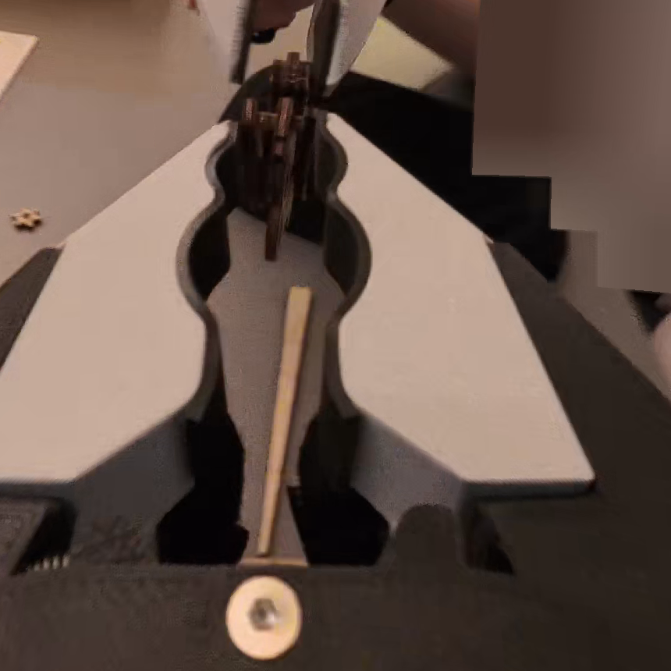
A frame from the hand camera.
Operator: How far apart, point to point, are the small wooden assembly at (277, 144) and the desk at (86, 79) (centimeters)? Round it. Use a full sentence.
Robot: Going straight from the small wooden assembly at (277, 144) to the desk at (86, 79) covers 24 centimeters.
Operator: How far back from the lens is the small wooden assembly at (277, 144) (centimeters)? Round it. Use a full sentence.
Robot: Along the camera's viewing axis, the small wooden assembly at (277, 144) is 14 centimeters out.
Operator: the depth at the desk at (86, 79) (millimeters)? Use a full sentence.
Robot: The range from the camera to the desk at (86, 79) is 316 millimeters.
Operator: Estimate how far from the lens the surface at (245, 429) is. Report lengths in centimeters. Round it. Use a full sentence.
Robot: Measured from the camera, the surface at (245, 429) is 24 centimeters away.
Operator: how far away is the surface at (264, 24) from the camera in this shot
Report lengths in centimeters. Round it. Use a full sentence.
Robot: The distance between the lens and the surface at (264, 24) is 24 centimeters.
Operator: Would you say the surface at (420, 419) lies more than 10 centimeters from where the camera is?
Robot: no
